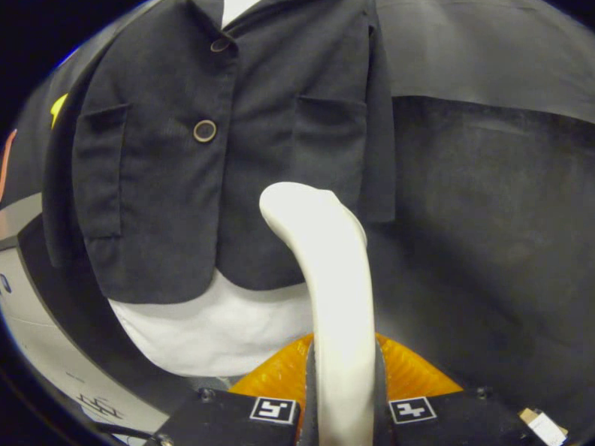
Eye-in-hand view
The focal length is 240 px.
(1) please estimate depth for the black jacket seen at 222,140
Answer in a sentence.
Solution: Seen from the camera, the black jacket seen at 222,140 lies at a depth of 19.3 centimetres.
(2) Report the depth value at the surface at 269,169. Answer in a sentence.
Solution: In camera coordinates, the surface at 269,169 has a depth of 21.7 centimetres.
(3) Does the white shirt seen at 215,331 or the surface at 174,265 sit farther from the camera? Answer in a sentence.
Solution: For the white shirt seen at 215,331 versus the surface at 174,265, the deeper object is the white shirt seen at 215,331.
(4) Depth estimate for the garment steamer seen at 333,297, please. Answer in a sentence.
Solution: Relative to the camera, the garment steamer seen at 333,297 sits at a depth of 11.2 centimetres.
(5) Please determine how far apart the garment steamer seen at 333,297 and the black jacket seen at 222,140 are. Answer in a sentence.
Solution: The direct distance between the garment steamer seen at 333,297 and the black jacket seen at 222,140 works out to 17.1 centimetres.
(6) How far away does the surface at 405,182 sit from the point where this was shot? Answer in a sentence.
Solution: The distance from the camera to the surface at 405,182 is 40.7 centimetres.
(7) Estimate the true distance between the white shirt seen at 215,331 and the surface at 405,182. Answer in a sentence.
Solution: A straight line from the white shirt seen at 215,331 to the surface at 405,182 would be 41.6 centimetres long.
